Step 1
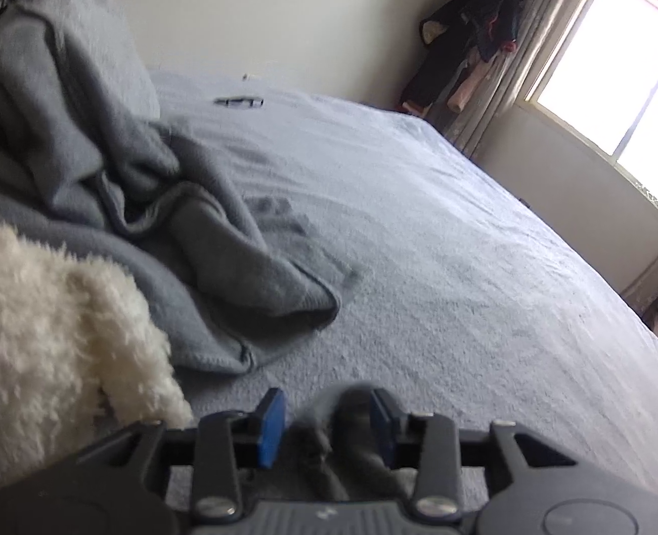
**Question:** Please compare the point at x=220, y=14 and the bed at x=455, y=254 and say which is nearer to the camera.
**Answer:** The bed at x=455, y=254 sits closer.

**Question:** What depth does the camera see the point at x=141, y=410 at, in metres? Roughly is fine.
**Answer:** It's about 0.1 metres away.

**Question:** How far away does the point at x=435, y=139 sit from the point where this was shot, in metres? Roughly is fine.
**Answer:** Estimated at 1.4 metres.

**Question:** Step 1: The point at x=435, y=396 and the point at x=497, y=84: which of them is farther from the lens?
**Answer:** The point at x=497, y=84 sits farther back.

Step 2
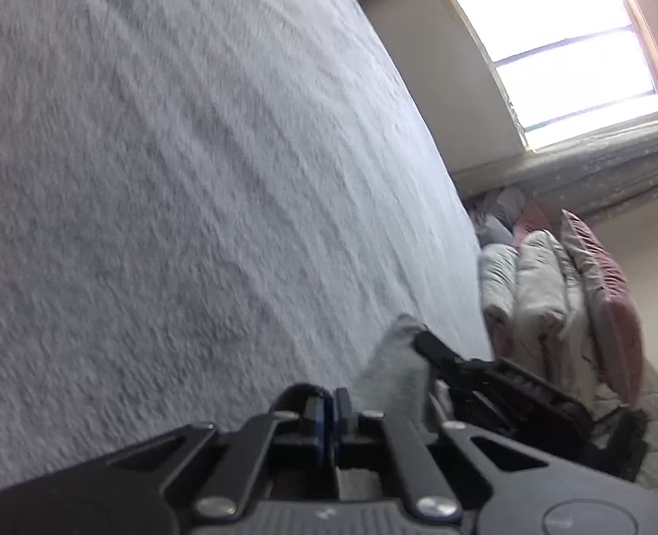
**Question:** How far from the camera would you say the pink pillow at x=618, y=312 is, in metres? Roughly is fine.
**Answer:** About 0.7 metres.

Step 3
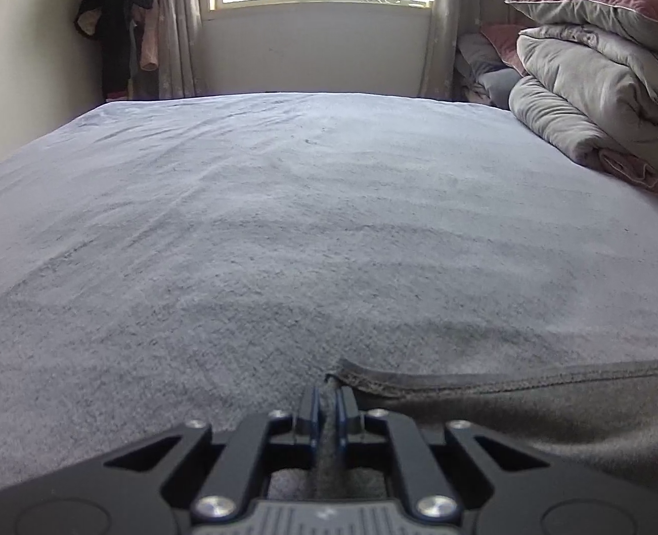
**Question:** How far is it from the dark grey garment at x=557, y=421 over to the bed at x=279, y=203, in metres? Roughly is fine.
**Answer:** About 0.3 metres apart.

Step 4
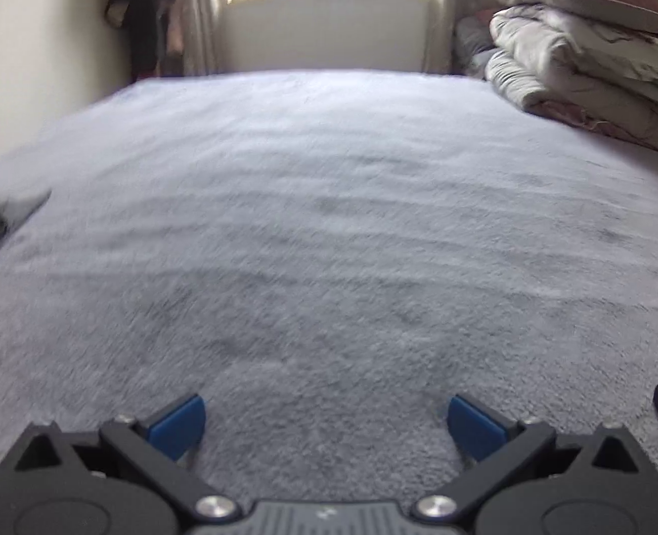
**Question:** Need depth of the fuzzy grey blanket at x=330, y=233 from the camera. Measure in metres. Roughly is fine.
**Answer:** 0.3 metres, roughly.

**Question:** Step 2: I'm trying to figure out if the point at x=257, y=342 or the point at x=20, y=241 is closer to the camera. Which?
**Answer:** the point at x=20, y=241

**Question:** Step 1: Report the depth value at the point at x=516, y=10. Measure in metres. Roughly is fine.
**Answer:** Somewhere near 1.7 metres.

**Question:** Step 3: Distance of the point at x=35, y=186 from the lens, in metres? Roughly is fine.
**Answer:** About 0.5 metres from the camera.

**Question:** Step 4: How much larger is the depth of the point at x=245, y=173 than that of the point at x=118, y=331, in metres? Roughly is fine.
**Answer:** by 0.2 metres

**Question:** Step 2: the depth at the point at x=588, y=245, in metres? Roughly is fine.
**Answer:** Roughly 1.0 metres from the viewpoint.

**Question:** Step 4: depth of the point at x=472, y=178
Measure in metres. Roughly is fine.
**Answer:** Roughly 0.4 metres from the viewpoint.

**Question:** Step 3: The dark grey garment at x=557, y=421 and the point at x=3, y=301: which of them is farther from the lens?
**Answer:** The point at x=3, y=301, I'd say.

